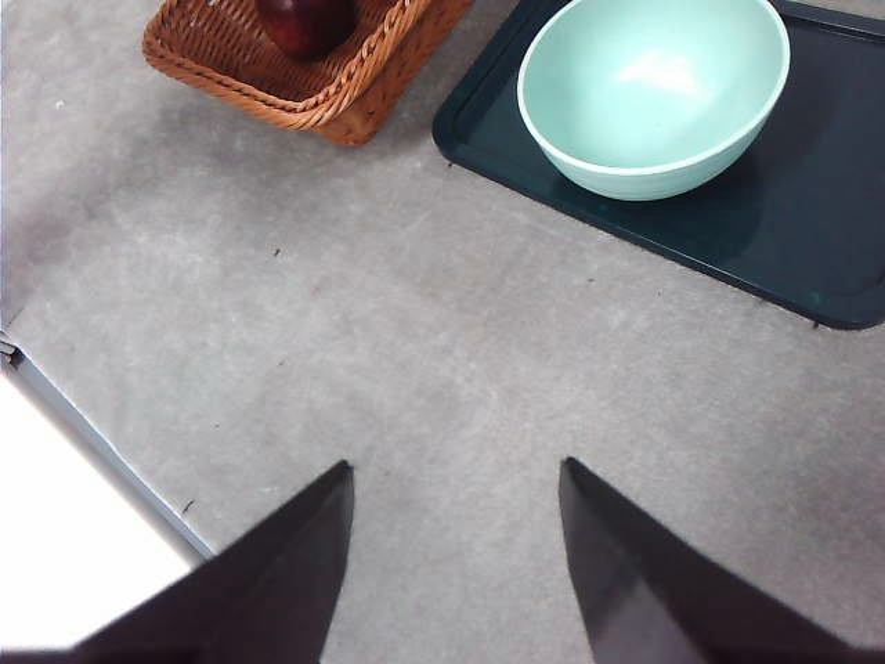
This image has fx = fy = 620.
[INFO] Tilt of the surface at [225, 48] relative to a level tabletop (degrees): 65°
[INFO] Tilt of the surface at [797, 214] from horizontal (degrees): 2°
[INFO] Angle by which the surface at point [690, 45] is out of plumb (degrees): 39°
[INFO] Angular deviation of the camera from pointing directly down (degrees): 29°
